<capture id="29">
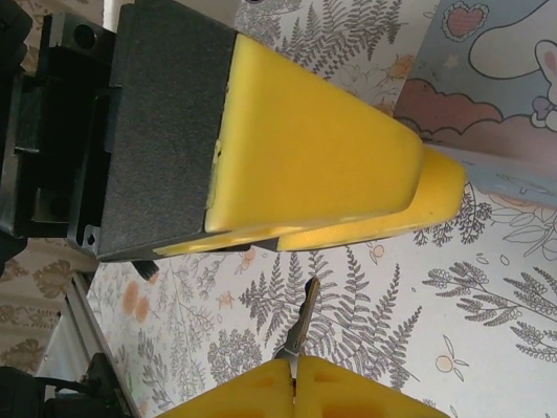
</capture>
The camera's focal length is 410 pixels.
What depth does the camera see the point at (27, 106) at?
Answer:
Maybe 10.2 cm.
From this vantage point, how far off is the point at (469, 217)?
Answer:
Maybe 20.9 cm.
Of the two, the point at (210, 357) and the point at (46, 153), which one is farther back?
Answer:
I think the point at (210, 357).
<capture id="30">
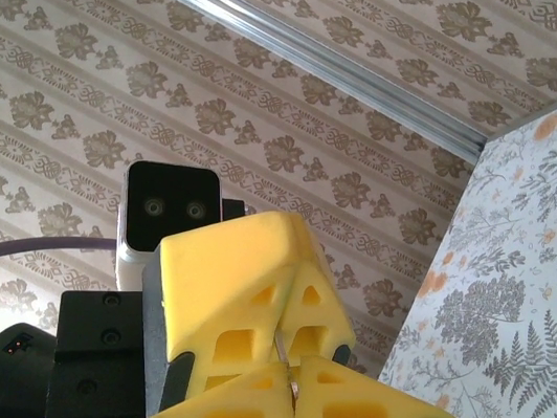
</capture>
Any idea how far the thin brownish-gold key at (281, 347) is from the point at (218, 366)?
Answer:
I get 1.6 cm.
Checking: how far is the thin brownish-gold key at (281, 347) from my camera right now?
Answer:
9.8 cm.
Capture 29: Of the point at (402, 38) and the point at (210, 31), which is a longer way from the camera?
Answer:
The point at (402, 38), it's more distant.
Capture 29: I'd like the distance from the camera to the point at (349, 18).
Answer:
Its depth is about 33.4 cm.
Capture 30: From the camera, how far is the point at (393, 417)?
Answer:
Roughly 6.5 cm.
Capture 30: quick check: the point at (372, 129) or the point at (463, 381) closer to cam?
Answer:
The point at (463, 381), it seems.
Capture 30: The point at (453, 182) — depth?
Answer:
The camera is 74.2 cm from the point at (453, 182).
